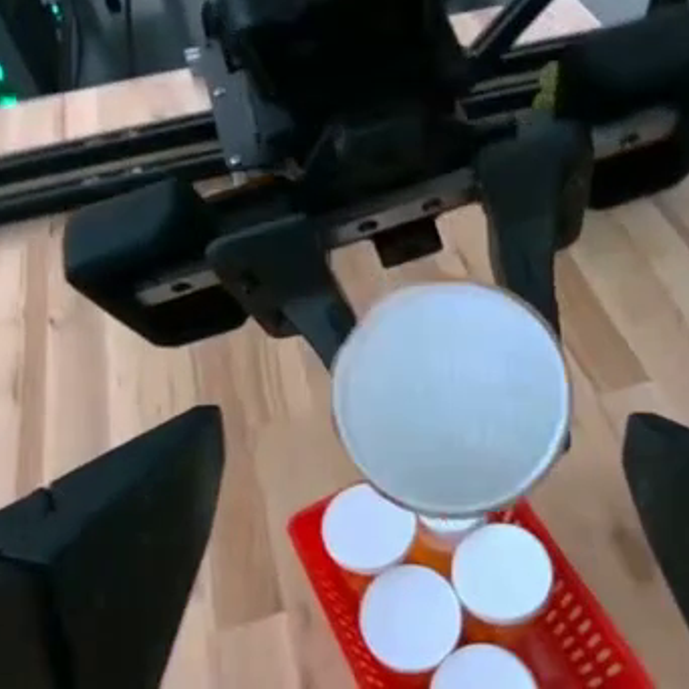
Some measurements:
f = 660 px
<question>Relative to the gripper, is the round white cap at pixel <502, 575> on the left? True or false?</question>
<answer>False</answer>
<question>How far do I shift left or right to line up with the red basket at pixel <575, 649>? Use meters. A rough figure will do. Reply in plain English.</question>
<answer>The arm's lateral step to align the jaws with the red basket at pixel <575, 649> is 0.09 m to the right.</answer>
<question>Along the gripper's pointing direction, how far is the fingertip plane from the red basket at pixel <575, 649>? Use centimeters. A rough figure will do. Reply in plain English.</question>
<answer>For the fingertips to be even with the red basket at pixel <575, 649>, the arm must advance 15 cm.</answer>
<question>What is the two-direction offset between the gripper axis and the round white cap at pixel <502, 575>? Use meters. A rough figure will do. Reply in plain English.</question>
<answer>The sideways and vertical offset from the gripper's axis to the round white cap at pixel <502, 575> is 0.05 m to the right and 0.15 m down.</answer>
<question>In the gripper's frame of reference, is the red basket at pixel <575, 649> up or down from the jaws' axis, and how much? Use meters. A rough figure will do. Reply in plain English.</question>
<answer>In gripper coordinates, the vertical correction needed to align with the red basket at pixel <575, 649> is 0.20 m down.</answer>
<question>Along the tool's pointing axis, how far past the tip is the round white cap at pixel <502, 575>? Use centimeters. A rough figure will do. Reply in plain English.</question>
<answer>For the fingertips to be even with the round white cap at pixel <502, 575>, the arm must advance 14 cm.</answer>
